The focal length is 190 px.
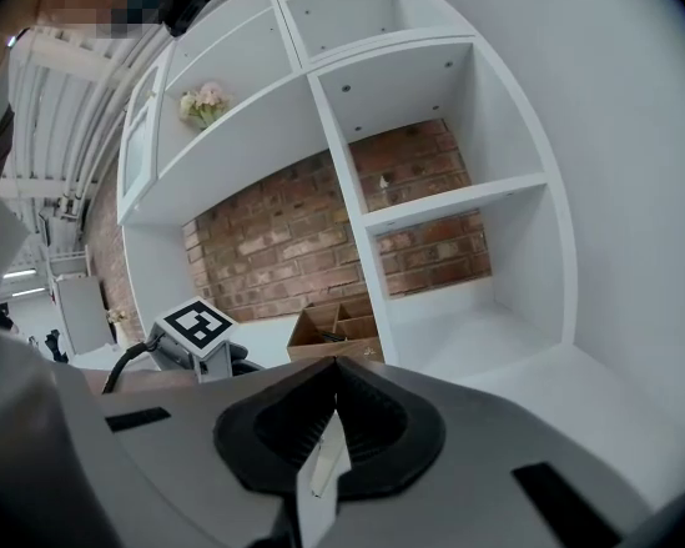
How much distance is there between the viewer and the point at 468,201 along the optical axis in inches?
7.93

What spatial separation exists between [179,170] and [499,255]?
731 millimetres

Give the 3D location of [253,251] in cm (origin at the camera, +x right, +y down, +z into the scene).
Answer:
(-31.1, -7.7, 61.9)

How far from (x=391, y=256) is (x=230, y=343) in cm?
44.6

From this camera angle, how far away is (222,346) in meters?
0.155

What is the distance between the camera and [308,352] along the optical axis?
34.1 cm

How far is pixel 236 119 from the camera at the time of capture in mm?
246

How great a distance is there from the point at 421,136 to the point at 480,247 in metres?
0.355

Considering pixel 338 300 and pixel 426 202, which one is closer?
pixel 426 202

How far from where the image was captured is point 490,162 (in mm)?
262

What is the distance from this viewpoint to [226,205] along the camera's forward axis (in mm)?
618

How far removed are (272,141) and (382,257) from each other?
404 mm

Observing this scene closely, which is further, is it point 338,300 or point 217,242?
point 217,242

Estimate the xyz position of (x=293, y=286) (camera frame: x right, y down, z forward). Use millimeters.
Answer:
(-158, 41, 602)

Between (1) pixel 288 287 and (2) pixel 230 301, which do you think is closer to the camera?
(1) pixel 288 287

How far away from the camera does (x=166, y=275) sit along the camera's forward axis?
20.38 inches

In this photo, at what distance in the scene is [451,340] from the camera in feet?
1.044

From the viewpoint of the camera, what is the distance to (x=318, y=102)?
206 mm

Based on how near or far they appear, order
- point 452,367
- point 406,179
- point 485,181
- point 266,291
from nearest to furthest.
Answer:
1. point 452,367
2. point 485,181
3. point 406,179
4. point 266,291

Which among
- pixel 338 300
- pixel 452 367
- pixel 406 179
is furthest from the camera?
pixel 338 300

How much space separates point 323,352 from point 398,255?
0.326 m

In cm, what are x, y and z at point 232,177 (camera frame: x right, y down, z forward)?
(-30.0, -26.0, 43.2)

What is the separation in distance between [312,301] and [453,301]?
402mm
